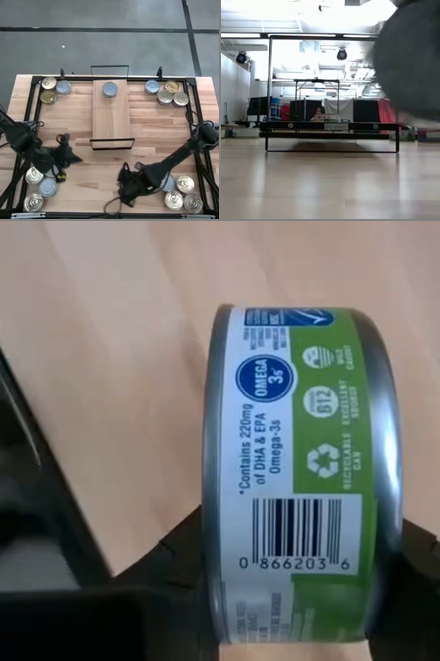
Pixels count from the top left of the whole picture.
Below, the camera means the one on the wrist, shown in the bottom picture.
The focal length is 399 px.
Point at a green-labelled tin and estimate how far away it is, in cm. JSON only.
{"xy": [298, 470], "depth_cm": 6.9}
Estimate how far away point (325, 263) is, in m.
0.17
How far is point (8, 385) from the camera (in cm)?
19.3
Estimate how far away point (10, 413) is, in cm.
18.5
